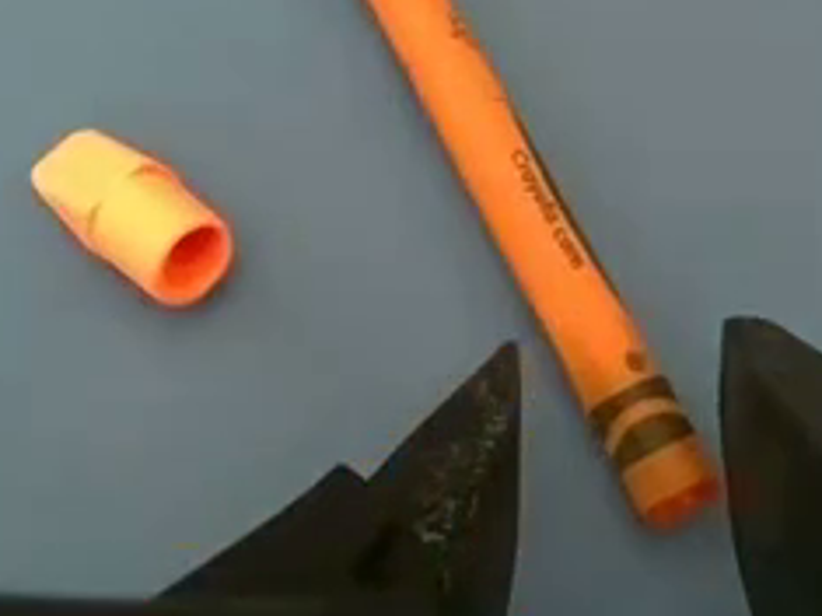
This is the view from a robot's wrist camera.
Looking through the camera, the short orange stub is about 0.111 metres away.
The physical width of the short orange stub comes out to 0.011 metres.
